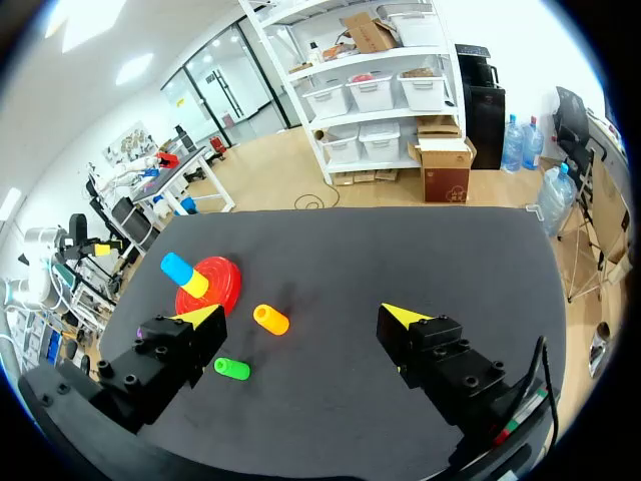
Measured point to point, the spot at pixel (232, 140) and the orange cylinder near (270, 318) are 399.9 centimeters apart.
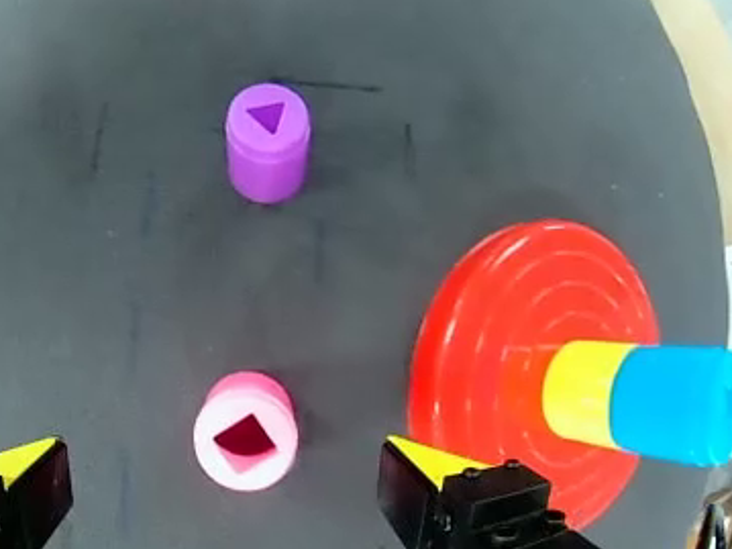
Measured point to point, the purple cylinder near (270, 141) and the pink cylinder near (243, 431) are 10.1 centimeters apart.
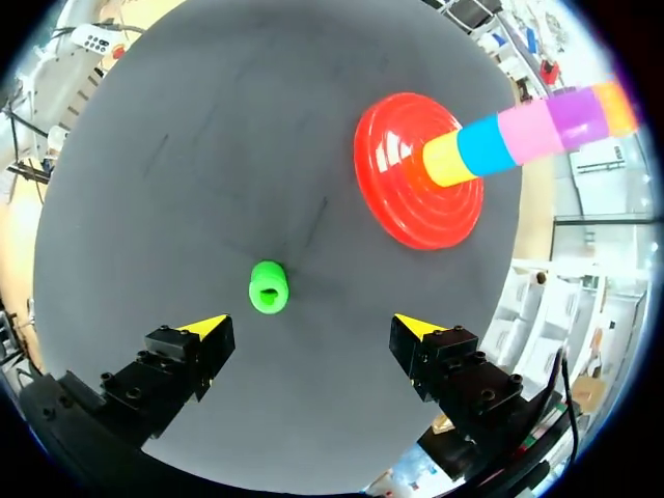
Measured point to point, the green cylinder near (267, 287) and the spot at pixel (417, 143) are 18.0 centimeters apart.
